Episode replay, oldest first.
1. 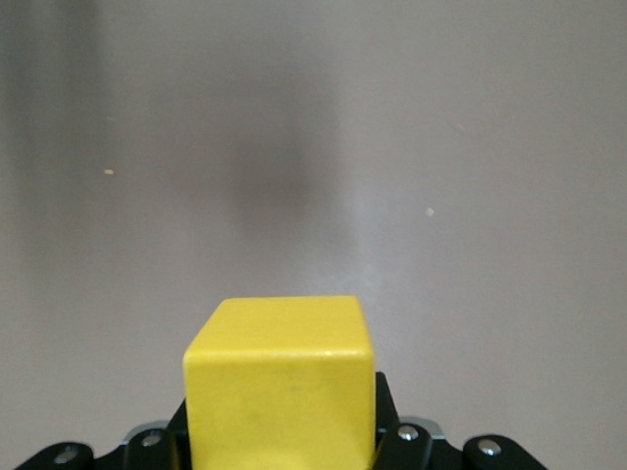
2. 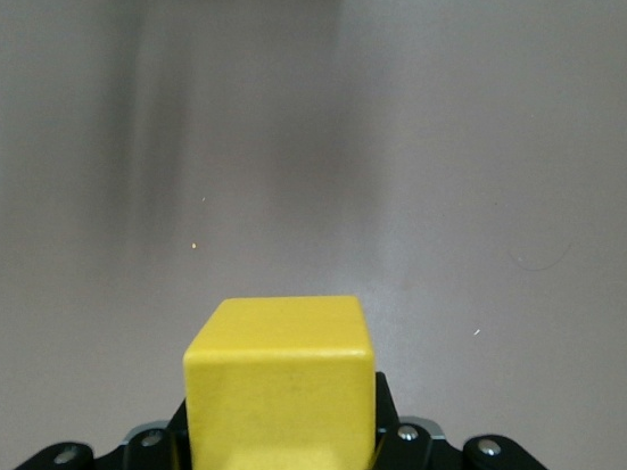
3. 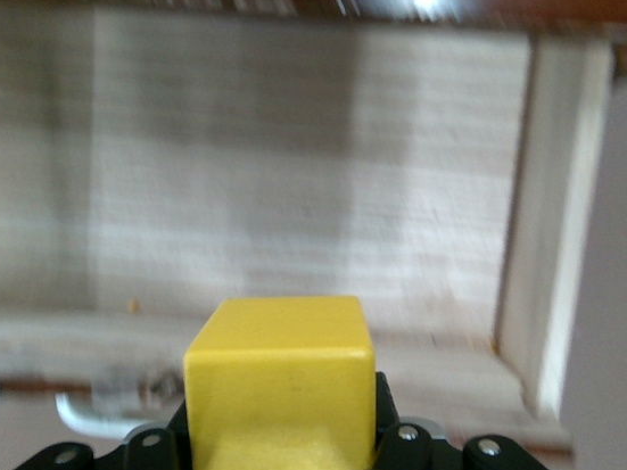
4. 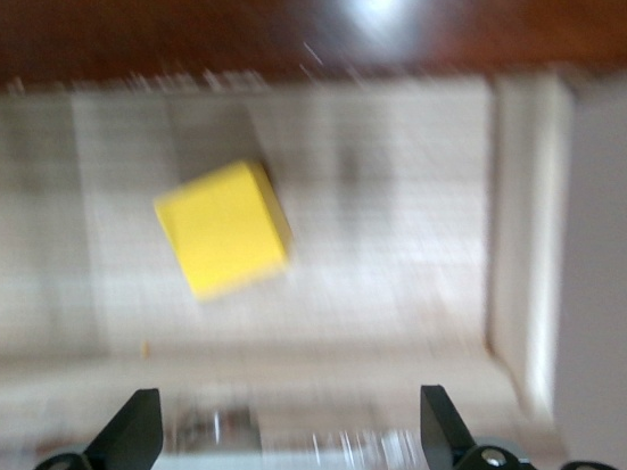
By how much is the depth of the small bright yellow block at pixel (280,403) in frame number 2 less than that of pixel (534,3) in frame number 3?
4.1 centimeters
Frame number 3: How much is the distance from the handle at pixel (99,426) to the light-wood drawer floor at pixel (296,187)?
16.9 centimeters
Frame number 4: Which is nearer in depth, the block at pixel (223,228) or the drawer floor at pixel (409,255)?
The block
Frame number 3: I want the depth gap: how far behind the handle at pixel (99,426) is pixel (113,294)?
6.6 centimeters
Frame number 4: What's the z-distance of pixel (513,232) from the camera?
26.7 centimeters
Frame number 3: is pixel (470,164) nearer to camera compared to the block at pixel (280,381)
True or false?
False
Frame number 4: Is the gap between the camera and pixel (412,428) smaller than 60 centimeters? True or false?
True
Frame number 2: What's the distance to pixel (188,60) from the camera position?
40.5 centimeters
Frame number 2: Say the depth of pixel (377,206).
40.4 centimeters
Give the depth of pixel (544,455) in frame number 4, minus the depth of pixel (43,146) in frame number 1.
-12.7 centimeters
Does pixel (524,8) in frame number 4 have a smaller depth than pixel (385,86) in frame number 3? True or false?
True
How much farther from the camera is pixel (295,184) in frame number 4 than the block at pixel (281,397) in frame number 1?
17.8 centimeters
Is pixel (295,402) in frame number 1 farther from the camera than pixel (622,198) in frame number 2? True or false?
False
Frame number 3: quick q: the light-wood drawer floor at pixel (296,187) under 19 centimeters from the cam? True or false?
False
